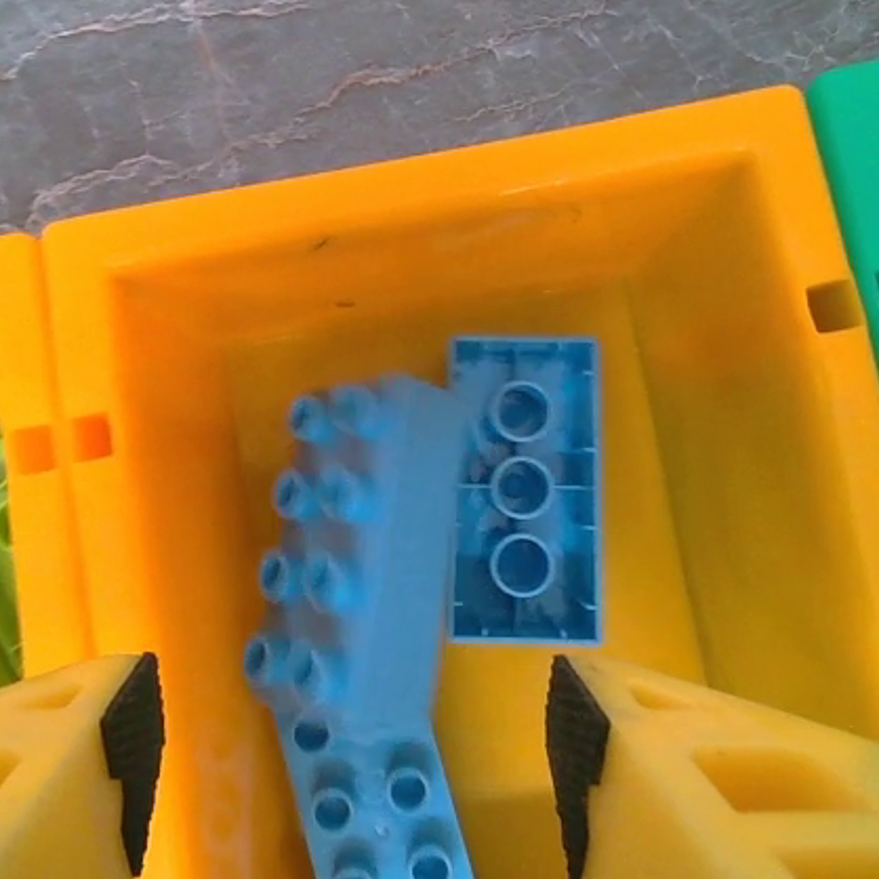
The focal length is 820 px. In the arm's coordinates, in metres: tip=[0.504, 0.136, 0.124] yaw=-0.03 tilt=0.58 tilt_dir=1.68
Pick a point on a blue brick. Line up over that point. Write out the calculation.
Blue brick: pixel (356, 720)
Going straight down, the gripper lands at: (387, 612)
Offset right in the image ≈ -0.006 m
Offset up in the image ≈ -0.020 m
Image right, in the arm's axes = (cos(yaw), sin(yaw)) = (cos(-0.03), sin(-0.03)) = (1.000, -0.030)
Image up, in the arm's axes = (-sin(yaw), cos(yaw)) = (0.030, 1.000)
Move = offset right * image right + offset up * image up = -0.006 * (1.000, -0.030) + (-0.020) * (0.030, 1.000) = (-0.007, -0.020) m
Target = tip + move = (0.504, 0.136) + (-0.007, -0.020) = (0.497, 0.116) m
Length of the move = sqrt((-0.007)^2 + (-0.020)^2) = 0.021 m
Lined up to begin with (within 0.02 m)? 0.021 >= 0.02, so no
